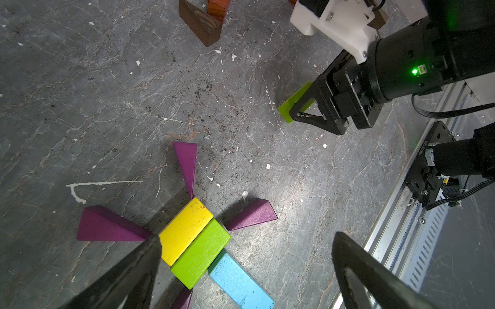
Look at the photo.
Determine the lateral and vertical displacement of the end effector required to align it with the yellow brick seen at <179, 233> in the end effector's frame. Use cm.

It's 7.0 cm to the left and 6.6 cm down.

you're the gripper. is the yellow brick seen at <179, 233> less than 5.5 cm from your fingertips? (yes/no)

no

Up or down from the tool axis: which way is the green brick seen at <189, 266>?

In the gripper's own frame, the vertical direction toward the green brick seen at <189, 266> is down.

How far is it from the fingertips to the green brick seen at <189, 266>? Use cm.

Distance is 11.7 cm.

